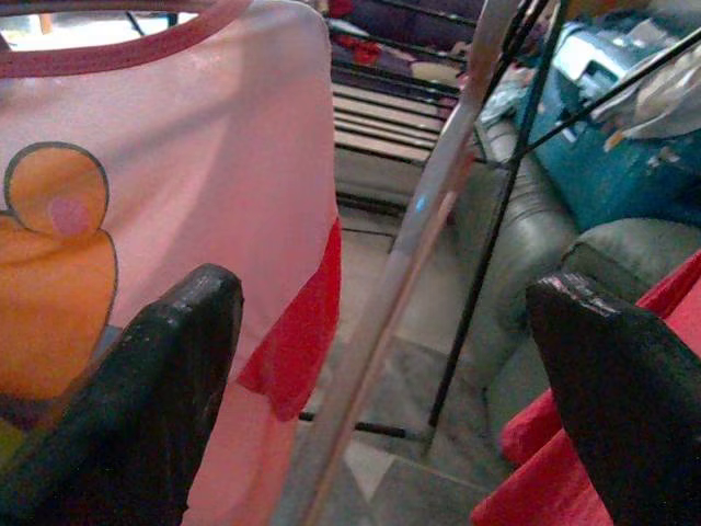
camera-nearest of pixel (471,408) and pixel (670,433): Pixel (670,433).
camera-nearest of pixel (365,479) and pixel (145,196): Pixel (145,196).
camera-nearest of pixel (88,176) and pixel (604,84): Pixel (88,176).
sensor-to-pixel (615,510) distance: 0.074 m.
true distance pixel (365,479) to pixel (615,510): 0.795 m.
